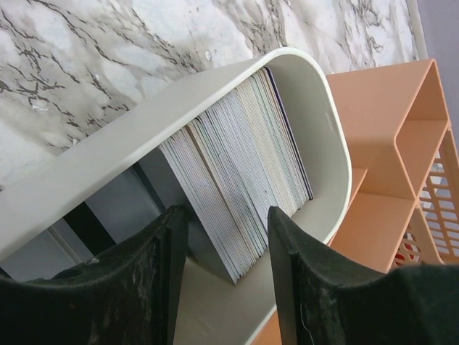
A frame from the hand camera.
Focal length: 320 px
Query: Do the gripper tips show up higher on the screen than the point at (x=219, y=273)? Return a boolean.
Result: true
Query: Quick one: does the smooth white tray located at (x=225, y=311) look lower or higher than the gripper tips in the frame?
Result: lower
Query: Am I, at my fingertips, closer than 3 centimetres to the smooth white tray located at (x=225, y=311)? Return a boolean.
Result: false
